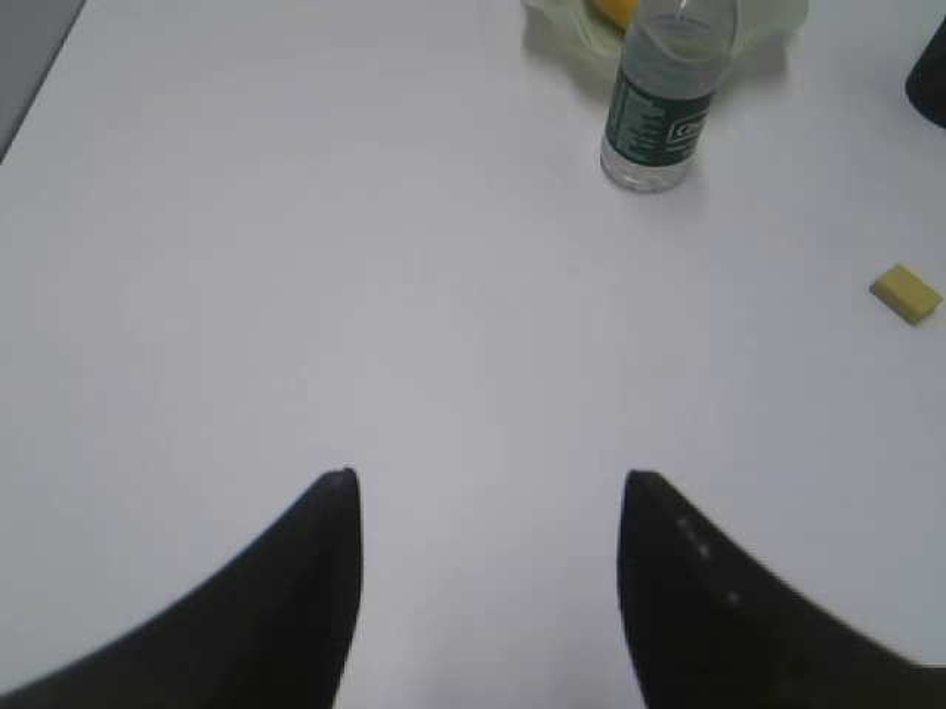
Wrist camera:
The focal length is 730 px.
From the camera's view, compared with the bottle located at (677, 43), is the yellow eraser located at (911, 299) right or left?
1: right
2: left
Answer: 1
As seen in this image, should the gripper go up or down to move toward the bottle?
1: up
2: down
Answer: 1
